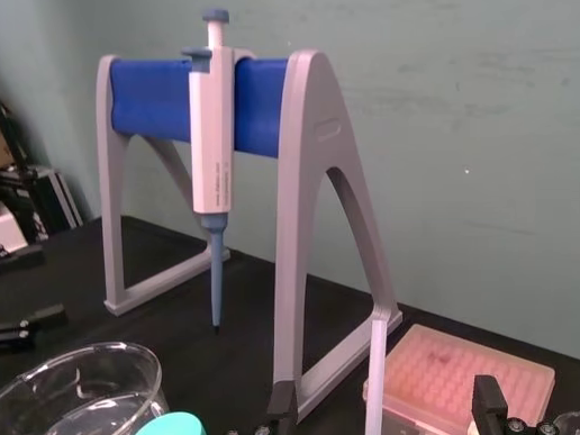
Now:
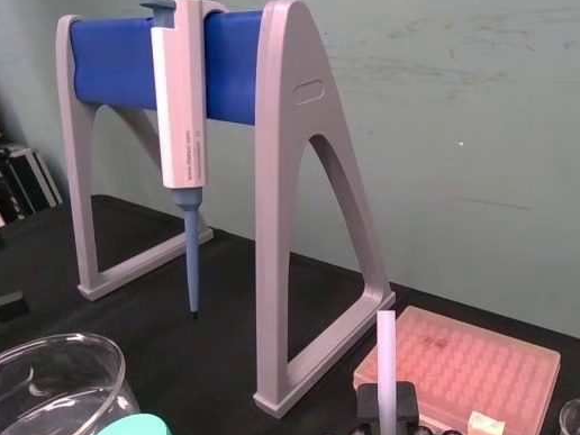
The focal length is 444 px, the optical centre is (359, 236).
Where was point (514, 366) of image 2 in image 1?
[511, 381]
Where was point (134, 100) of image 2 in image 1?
[168, 133]
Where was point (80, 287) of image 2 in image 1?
[106, 302]
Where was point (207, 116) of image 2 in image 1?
[234, 149]
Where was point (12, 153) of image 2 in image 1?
[38, 174]
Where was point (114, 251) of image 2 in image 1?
[137, 269]
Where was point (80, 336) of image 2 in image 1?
[122, 345]
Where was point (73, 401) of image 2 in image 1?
[114, 403]
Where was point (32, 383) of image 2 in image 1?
[78, 385]
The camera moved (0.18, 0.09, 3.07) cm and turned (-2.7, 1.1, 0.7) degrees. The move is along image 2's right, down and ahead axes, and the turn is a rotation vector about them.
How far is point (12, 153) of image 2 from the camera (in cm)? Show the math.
In image 1: (38, 174)
Lens distortion: small
With the camera's turn undone = (38, 174) rotated by (2.7, -1.1, -0.7) degrees = (21, 156)
Shift in x = 21 - 12 = 9 px, too small to triangulate
Estimated depth ~ 131.4 cm
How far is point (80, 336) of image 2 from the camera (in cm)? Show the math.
In image 1: (122, 345)
Lens distortion: small
With the camera's turn undone = (122, 345) rotated by (2.7, -1.1, -0.7) degrees = (115, 327)
Shift in x = 115 - 80 = 35 px
Pixels from centre = 115 - 359 = -244 px
Depth = (focal length * move right - pixels from centre * move ahead) / shift = (444 * 0.18 - (-244) * 3.07) / 35 = (79.92 - (-749.08)) / 35 = 829 / 35 = 23.7 cm
